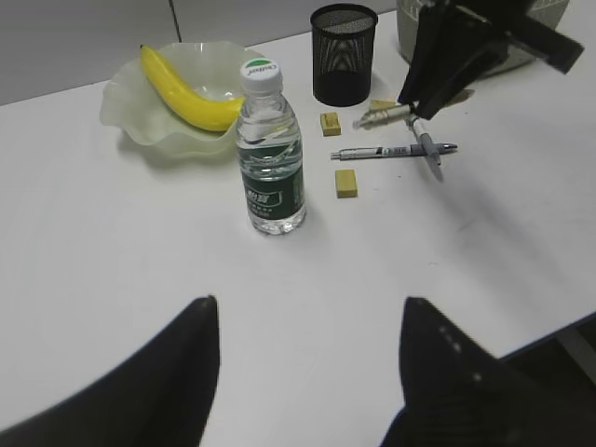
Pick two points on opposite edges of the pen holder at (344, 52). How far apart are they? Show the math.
Real size ~ 7.4 cm
Edge pixels: (312, 55), (372, 55)
Size in the image = 372 - 312 = 60 px
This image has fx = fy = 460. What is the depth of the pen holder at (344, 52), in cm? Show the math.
Depth = focal length * real size / size in the image = 460 * 7.4 / 60 = 56.7 cm
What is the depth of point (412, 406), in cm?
10.8
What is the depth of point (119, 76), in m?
0.576
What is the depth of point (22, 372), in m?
0.369
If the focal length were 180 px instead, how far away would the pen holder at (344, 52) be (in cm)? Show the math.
Depth = focal length * real size / size in the image = 180 * 7.4 / 60 = 22.2 cm
